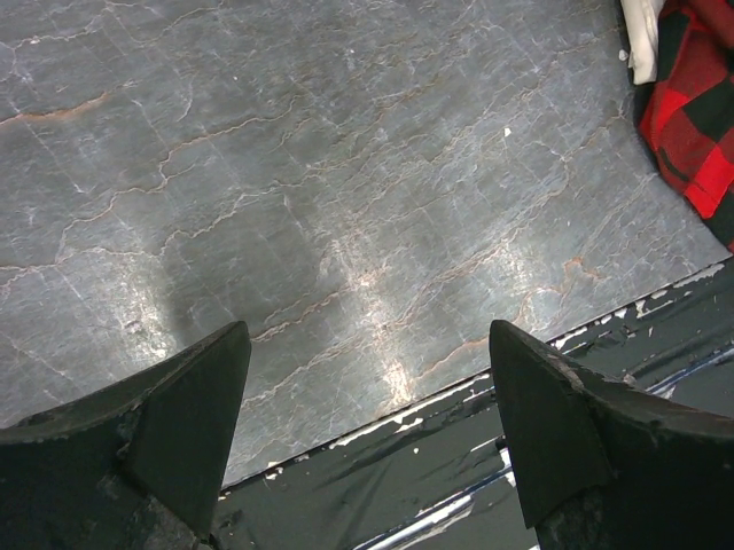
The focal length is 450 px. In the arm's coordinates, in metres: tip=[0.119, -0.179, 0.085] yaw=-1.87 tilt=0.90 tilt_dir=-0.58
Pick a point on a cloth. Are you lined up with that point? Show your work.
Cloth: pixel (686, 126)
Going straight down, the gripper lands at: (318, 309)
Offset right in the picture: about 0.238 m
Offset up in the picture: about 0.109 m
Picture right, in the arm's axes = (cos(yaw), sin(yaw)) = (cos(-1.87), sin(-1.87)) = (-0.295, -0.956)
Picture up, in the arm's axes = (-sin(yaw), cos(yaw)) = (0.956, -0.295)
Move = offset right * picture right + offset up * picture up = 0.238 * (-0.295, -0.956) + 0.109 * (0.956, -0.295) = (0.034, -0.260) m
Target = tip + move = (0.119, -0.179) + (0.034, -0.260) = (0.153, -0.439) m
Length of the move = sqrt(0.034^2 + (-0.260)^2) = 0.262 m
Lined up (within 0.02 m)? 0.262 >= 0.02, so no
